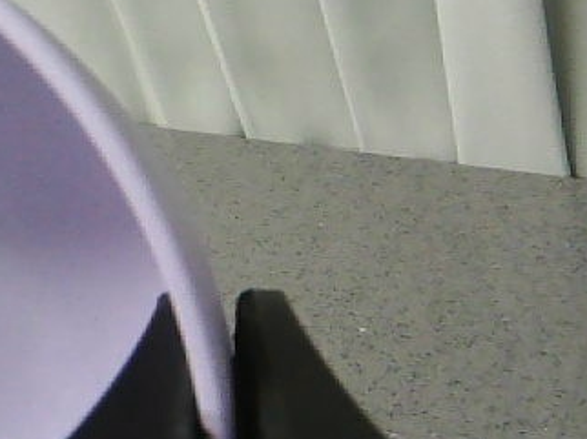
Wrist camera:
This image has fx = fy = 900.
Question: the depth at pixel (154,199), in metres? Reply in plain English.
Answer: Measured from the camera, pixel (154,199) is 0.101m away.

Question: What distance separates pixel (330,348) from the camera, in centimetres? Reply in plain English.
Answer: The depth of pixel (330,348) is 66.6cm.

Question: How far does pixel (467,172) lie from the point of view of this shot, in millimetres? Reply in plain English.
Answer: Seen from the camera, pixel (467,172) lies at a depth of 776mm.

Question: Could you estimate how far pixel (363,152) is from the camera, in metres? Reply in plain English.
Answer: The z-distance from the camera to pixel (363,152) is 0.837m.

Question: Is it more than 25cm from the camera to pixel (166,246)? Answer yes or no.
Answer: no

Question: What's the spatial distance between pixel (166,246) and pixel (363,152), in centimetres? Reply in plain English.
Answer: Going straight from pixel (166,246) to pixel (363,152) covers 74.3cm.

